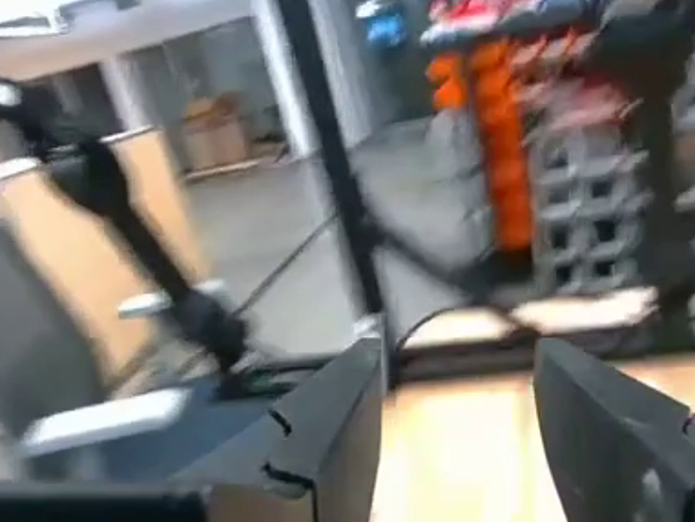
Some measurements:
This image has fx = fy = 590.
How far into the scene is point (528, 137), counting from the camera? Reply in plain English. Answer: The scene depth at point (528, 137) is 2.44 m.
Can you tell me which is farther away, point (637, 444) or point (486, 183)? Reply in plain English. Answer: Of the pair point (637, 444) and point (486, 183), the one farther out is point (486, 183).
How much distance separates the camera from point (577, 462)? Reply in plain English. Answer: The photo places point (577, 462) at a depth of 0.08 m.
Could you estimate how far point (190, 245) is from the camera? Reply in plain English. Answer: The camera is separated from point (190, 245) by 3.61 m.
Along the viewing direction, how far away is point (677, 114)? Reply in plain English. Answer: Point (677, 114) is at a depth of 0.53 m.
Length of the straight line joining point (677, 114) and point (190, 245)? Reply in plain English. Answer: Point (677, 114) and point (190, 245) sit about 3.32 m from each other.
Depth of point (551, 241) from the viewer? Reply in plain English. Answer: The distance from the camera to point (551, 241) comes out to 2.36 m.
